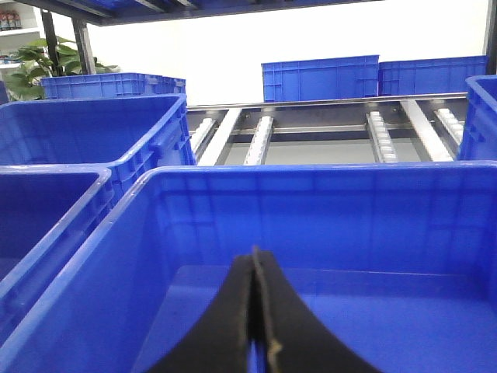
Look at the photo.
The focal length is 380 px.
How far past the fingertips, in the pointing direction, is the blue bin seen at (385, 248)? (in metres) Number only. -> 0.332
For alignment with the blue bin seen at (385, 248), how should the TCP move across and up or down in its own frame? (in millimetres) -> right by 173, down by 186
